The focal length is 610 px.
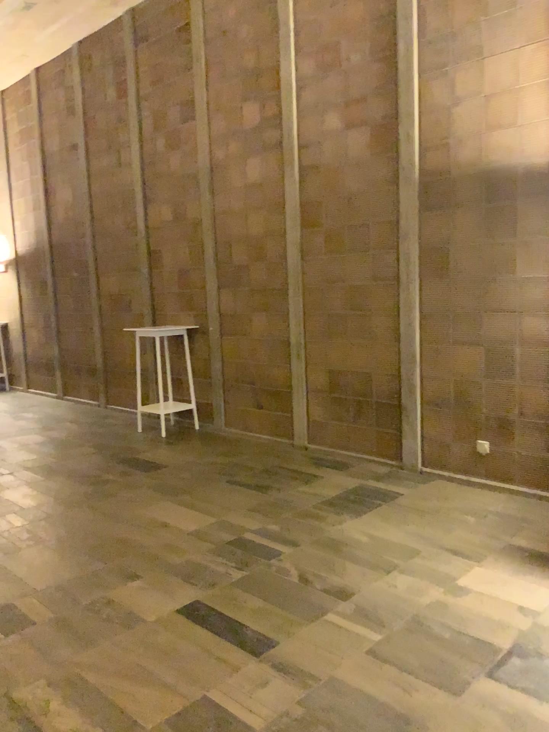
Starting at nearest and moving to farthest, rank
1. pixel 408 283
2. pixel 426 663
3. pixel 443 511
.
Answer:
pixel 426 663 → pixel 443 511 → pixel 408 283

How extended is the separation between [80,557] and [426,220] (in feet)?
11.2

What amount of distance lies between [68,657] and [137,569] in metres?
0.81

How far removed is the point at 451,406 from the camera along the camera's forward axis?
4.71m

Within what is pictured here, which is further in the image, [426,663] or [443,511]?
[443,511]

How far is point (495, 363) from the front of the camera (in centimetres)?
442

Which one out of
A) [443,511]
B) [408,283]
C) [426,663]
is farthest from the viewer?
[408,283]

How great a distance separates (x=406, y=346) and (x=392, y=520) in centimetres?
152

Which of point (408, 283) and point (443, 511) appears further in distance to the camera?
point (408, 283)

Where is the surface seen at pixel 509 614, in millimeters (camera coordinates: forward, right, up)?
(2811, 1092, -1190)

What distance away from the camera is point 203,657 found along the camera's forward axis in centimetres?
257

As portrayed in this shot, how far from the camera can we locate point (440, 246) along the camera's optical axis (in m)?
4.63

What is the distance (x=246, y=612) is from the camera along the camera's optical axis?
2.91 meters

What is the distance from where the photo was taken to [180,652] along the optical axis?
103 inches

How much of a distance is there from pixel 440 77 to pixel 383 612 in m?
3.70

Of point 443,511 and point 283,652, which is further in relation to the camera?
point 443,511

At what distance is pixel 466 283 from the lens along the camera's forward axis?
14.8ft

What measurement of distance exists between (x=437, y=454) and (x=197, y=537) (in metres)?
2.11

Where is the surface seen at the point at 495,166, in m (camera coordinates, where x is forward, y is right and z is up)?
(4.25, 1.55, 1.34)

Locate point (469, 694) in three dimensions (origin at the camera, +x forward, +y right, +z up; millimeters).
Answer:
(2281, 735, -1266)

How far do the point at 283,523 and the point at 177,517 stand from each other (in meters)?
0.73

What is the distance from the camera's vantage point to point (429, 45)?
449 cm

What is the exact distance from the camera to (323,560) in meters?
3.44
